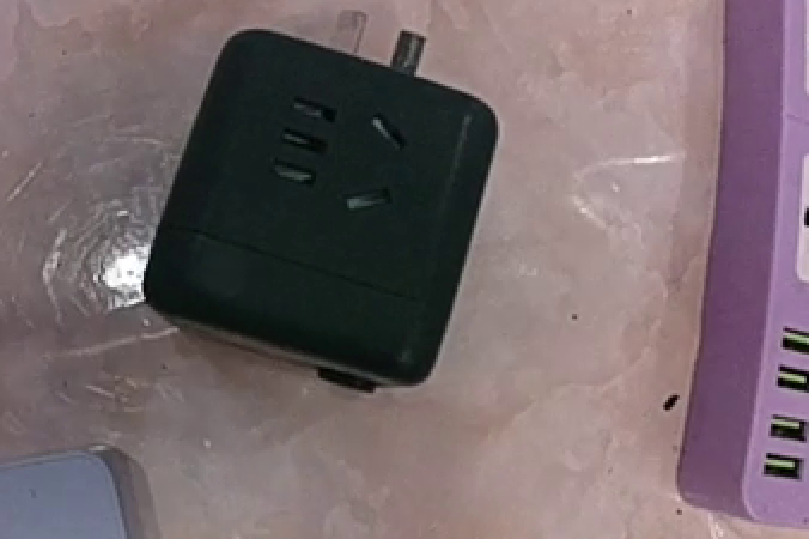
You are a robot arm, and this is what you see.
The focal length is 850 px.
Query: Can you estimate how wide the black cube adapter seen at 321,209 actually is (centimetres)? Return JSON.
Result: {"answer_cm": 5.5}
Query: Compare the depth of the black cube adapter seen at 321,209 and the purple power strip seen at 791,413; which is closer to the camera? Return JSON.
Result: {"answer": "black cube adapter"}
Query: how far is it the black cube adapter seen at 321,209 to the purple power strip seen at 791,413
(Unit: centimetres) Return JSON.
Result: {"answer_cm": 12.7}
